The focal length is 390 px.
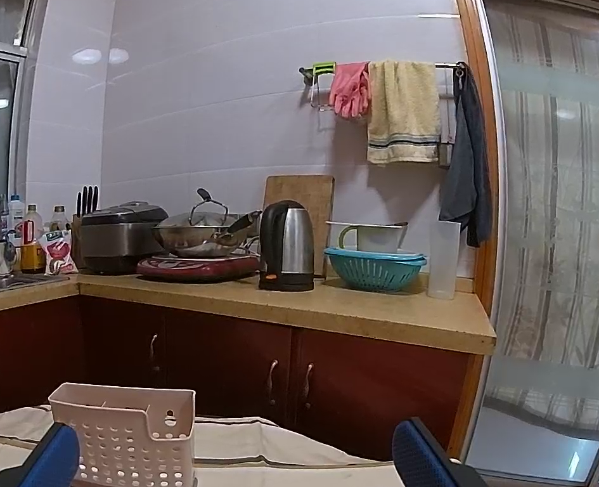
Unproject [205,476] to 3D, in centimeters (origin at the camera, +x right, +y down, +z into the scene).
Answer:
(-12.9, 33.4, 47.7)

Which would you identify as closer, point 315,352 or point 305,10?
point 315,352

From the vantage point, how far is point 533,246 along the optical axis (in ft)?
4.499

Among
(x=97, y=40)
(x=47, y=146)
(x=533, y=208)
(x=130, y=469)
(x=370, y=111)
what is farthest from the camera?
(x=97, y=40)

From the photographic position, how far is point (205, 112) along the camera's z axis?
5.177 ft

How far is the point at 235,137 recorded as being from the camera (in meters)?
1.527

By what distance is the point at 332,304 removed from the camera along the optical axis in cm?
87.7

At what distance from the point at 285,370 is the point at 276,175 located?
2.694ft

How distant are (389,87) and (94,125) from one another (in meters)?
1.461

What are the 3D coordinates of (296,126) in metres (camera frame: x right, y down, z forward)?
(0.001, -0.443, 1.430)

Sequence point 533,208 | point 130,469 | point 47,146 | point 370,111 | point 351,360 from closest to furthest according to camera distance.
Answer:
point 130,469 → point 351,360 → point 370,111 → point 533,208 → point 47,146

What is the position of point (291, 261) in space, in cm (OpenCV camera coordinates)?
(-2.0, 4.6, 100.4)

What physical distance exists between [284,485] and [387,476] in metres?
0.163

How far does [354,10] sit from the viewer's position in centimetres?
132.6

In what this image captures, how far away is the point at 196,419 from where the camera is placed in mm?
672

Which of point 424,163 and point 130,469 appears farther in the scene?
point 424,163

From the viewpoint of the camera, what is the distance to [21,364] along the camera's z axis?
853 mm

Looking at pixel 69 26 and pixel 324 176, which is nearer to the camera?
pixel 324 176

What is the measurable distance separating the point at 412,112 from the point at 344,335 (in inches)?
30.80

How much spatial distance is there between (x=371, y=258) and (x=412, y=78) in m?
0.636

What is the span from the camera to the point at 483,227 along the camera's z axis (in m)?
1.093

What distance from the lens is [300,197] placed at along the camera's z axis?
54.70 inches

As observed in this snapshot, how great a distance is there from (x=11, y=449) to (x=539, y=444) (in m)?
1.862
